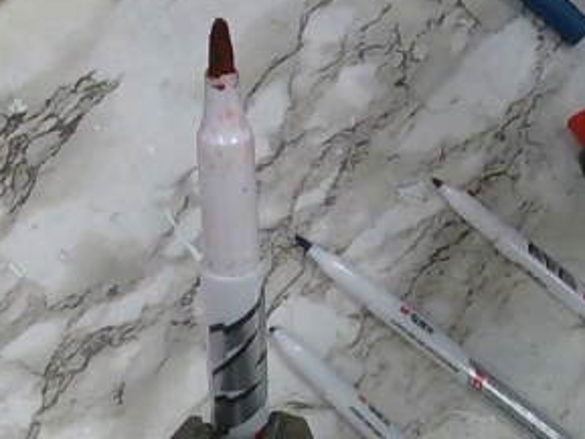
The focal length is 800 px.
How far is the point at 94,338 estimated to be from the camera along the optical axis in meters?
0.275

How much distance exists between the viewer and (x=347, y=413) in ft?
0.902

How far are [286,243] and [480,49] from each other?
0.110m

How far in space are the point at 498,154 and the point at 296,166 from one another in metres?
0.079

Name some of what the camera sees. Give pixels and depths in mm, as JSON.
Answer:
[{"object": "red pen", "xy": [227, 225], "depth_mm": 118}]

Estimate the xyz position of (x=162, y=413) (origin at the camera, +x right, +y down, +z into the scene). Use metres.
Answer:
(-0.046, 0.068, 0.272)

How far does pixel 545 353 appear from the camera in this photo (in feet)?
0.976

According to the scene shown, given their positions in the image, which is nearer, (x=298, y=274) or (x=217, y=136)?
(x=217, y=136)

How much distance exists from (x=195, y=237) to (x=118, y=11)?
0.089m

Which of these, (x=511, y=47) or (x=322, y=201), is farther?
(x=511, y=47)

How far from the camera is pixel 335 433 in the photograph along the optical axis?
0.916 feet

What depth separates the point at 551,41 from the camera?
1.073ft

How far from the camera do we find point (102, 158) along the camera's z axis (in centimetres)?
29.0

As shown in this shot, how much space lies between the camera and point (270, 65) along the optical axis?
0.308 metres

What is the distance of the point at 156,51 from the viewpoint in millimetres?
303

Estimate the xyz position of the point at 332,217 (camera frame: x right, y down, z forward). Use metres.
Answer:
(0.015, 0.000, 0.298)

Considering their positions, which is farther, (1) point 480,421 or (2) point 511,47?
(2) point 511,47

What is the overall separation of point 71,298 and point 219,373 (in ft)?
0.526
